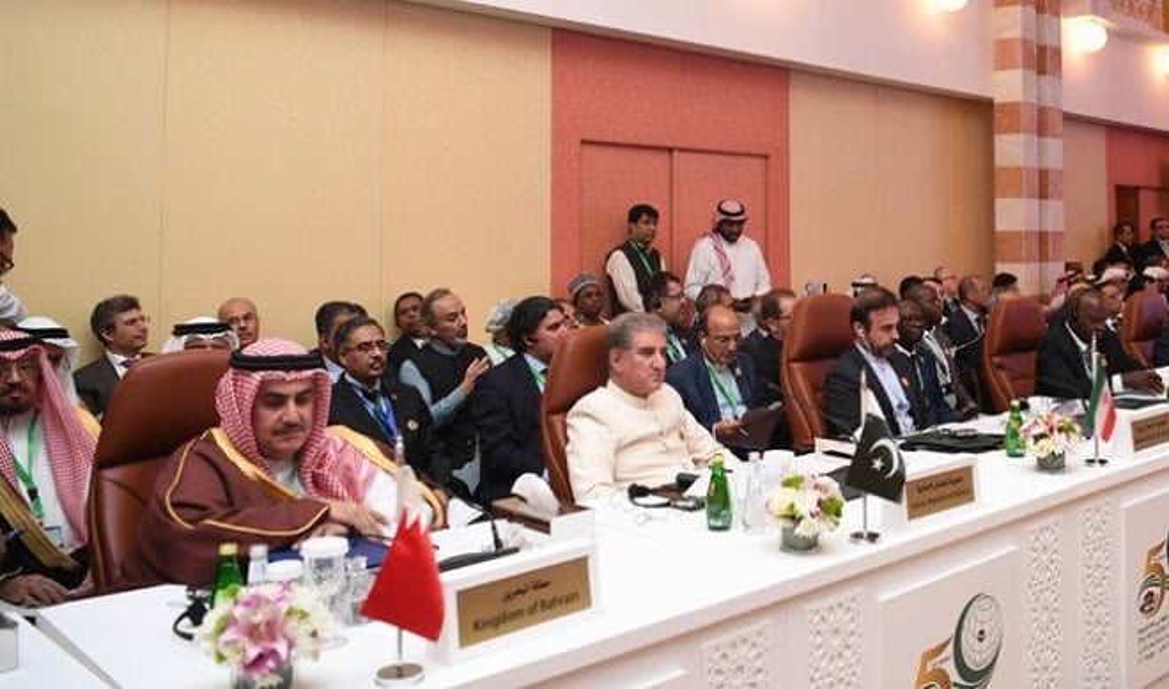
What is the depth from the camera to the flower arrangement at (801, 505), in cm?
217.8
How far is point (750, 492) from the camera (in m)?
2.398
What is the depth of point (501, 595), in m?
1.692
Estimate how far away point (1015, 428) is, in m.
3.250
